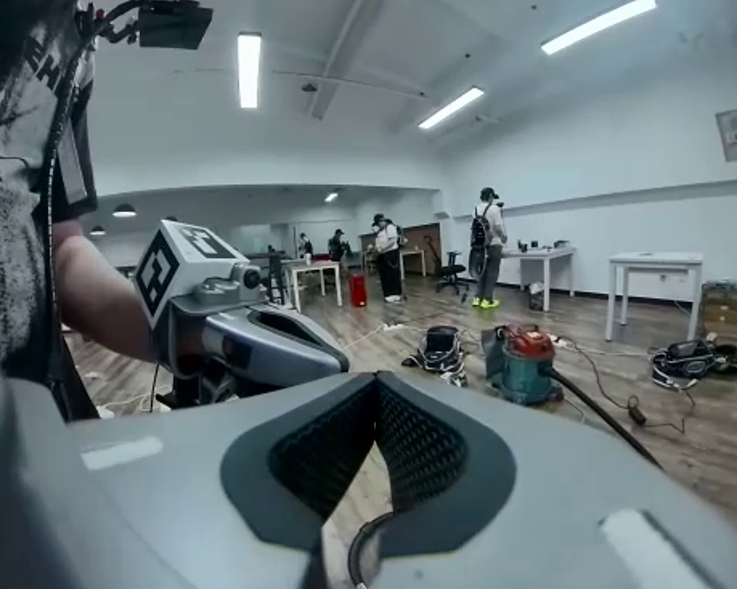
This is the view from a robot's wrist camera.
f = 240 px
what is distance of the spot at pixel (374, 291) to the camera
483 centimetres

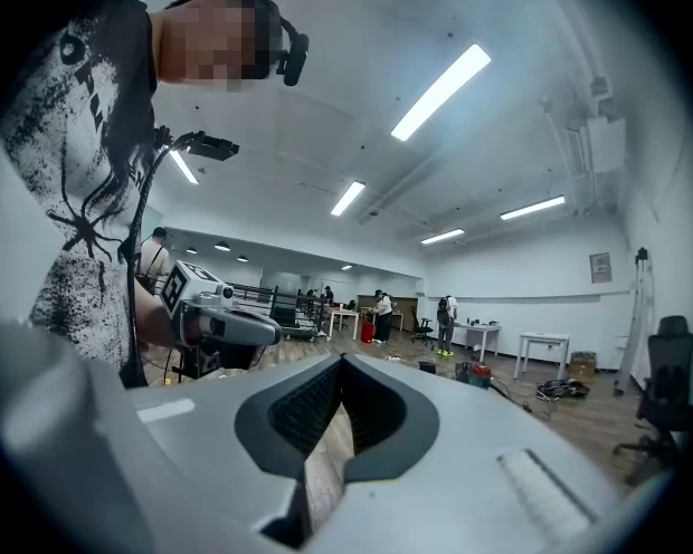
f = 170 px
what is distance of the spot at pixel (262, 233) to the camera
394 centimetres

